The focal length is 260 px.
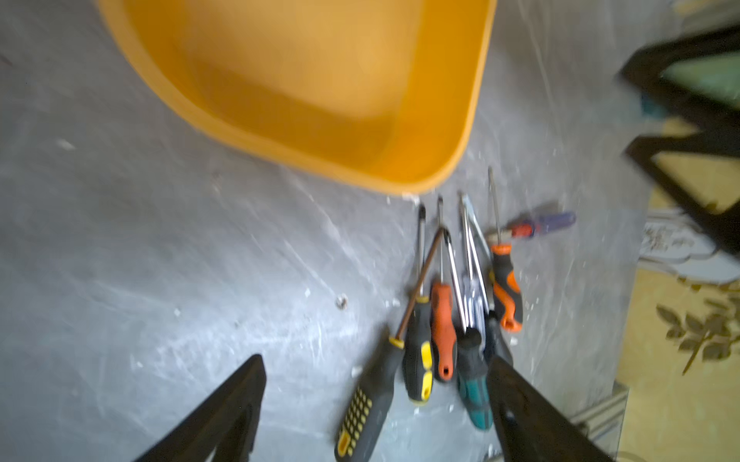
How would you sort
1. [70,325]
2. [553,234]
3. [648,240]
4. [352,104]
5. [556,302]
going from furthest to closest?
[648,240] → [556,302] → [553,234] → [352,104] → [70,325]

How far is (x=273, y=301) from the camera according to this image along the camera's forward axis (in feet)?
0.565

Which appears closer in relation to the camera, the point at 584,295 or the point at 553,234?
the point at 553,234

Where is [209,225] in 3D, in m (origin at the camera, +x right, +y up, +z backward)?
(-0.095, -0.001, -0.150)

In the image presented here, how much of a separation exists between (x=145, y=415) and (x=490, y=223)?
304 millimetres

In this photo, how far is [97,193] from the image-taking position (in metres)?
0.126

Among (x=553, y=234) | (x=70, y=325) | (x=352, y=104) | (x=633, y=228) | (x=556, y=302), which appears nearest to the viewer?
(x=70, y=325)

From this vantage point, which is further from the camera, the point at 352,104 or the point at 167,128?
the point at 352,104

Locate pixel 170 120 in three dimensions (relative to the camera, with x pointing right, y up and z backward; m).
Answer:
(-0.107, 0.052, -0.137)

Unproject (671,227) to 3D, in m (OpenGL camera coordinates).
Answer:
(0.627, -0.007, -0.539)

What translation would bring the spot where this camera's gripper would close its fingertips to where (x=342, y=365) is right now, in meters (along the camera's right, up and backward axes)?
(-0.023, -0.053, -0.108)

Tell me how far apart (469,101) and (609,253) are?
46.8 centimetres

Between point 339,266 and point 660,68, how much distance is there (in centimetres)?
19.8

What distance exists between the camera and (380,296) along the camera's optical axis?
215 mm

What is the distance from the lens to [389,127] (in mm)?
201

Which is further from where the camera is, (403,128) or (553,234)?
(553,234)

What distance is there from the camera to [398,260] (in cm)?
22.1

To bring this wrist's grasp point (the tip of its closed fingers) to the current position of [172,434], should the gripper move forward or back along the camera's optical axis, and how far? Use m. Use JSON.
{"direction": "back", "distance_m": 0.034}

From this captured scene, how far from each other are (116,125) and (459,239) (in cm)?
25.5

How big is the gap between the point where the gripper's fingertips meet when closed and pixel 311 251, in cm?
10.2

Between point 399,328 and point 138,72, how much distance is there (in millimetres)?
212

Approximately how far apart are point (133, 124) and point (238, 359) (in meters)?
0.137

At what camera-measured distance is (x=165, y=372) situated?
146 millimetres

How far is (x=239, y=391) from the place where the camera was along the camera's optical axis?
3.06 inches

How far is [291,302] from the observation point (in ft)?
0.586

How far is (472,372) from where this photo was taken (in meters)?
0.255

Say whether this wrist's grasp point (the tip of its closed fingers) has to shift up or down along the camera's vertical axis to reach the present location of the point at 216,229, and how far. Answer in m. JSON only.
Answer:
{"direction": "up", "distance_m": 0.048}
